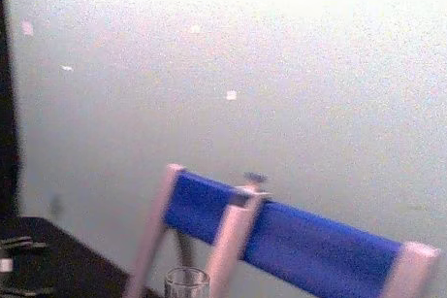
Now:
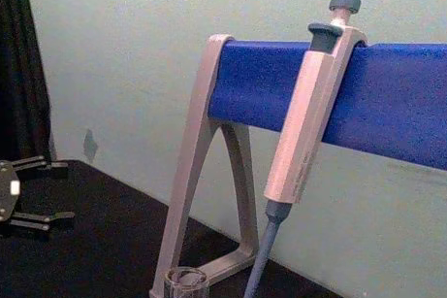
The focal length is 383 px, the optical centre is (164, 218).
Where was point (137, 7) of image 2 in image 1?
[111, 108]
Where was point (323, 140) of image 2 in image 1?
[240, 259]
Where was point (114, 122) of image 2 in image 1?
[82, 193]
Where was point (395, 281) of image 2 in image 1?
out of view
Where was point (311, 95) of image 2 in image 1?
[232, 233]
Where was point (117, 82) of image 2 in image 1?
[88, 162]
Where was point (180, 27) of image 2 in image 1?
[146, 134]
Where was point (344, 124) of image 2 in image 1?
[253, 251]
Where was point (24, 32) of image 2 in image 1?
[6, 101]
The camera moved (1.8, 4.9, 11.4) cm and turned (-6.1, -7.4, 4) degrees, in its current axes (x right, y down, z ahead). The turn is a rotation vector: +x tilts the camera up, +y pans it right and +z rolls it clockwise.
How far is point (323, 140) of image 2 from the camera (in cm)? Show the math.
Same point in image 1: (240, 259)
Lens distortion: small
Without the rotation = (240, 259) rotated by (6.1, 7.4, -4) degrees = (294, 211)
Disparity in y = 211 - 140 = 71 px
Pixels from centre = 211 - 218 = -7 px
Depth = (focal length * move down - pixels from centre * move ahead) / disparity = (383 * 4.9 - (-7) * 11.4) / 71 = (1876.7 - (-79.8)) / 71 = 1956.5 / 71 = 27.6 cm
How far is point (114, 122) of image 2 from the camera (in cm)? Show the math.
Same point in image 1: (82, 193)
Lens distortion: small
Without the rotation = (82, 193) rotated by (6.1, 7.4, -4) degrees = (129, 157)
Disparity in y = 157 - 122 = 35 px
Pixels from centre = 157 - 218 = -61 px
Depth = (focal length * move down - pixels from centre * move ahead) / disparity = (383 * 4.9 - (-61) * 11.4) / 35 = (1876.7 - (-695.4)) / 35 = 2572.1 / 35 = 73.5 cm
